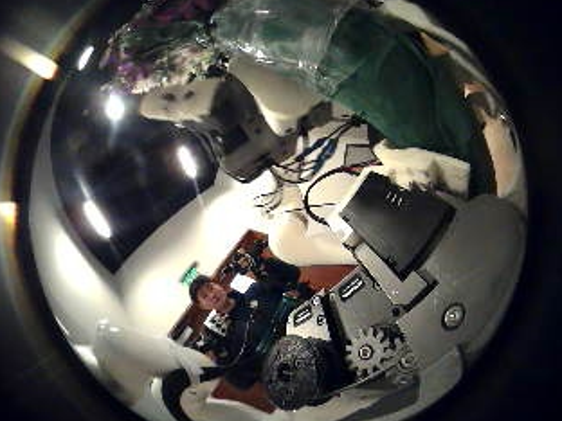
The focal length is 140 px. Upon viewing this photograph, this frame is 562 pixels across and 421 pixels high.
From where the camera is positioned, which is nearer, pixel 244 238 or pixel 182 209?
pixel 244 238

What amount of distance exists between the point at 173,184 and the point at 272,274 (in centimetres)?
258.9

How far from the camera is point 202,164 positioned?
8.429 feet

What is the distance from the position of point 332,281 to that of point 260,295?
1.196 m

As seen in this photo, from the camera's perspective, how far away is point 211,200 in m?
2.395

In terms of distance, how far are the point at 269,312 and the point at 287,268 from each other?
0.270m

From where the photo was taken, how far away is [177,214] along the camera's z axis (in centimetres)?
213.7

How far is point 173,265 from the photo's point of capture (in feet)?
4.600

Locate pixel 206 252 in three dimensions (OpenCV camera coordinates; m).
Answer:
(-0.962, 0.552, 1.583)

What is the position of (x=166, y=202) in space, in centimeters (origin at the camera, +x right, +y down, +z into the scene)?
(-216.2, -14.1, 208.8)

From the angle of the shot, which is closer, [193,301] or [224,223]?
[193,301]

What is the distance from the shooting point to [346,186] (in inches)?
80.52

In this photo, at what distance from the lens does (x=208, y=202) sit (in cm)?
236.5

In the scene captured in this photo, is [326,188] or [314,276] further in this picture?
[326,188]

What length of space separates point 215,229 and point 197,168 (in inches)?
60.25

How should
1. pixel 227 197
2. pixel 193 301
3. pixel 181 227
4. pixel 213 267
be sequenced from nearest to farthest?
pixel 193 301 < pixel 213 267 < pixel 181 227 < pixel 227 197

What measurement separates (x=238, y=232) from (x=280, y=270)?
1235mm

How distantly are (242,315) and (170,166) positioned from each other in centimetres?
264.4

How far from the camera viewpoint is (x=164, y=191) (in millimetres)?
2006

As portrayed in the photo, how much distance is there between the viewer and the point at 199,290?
63.0 centimetres

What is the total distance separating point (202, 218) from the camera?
2.055 meters

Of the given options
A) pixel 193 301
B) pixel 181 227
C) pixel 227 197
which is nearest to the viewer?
pixel 193 301

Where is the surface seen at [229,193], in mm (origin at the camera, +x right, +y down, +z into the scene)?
(-991, -328, 2522)
